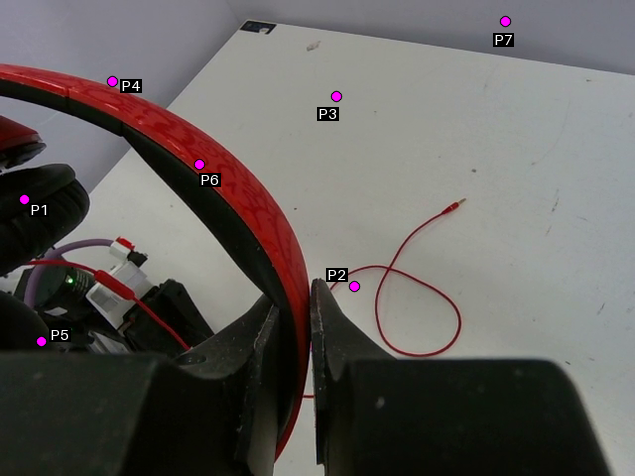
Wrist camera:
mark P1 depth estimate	11.9 centimetres.
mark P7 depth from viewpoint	57.4 centimetres.
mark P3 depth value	71.2 centimetres.
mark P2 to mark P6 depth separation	41.7 centimetres.
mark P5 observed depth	15.8 centimetres.
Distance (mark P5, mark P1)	7.0 centimetres.
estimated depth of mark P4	82.9 centimetres.
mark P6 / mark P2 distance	43.1 centimetres.
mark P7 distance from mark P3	28.9 centimetres.
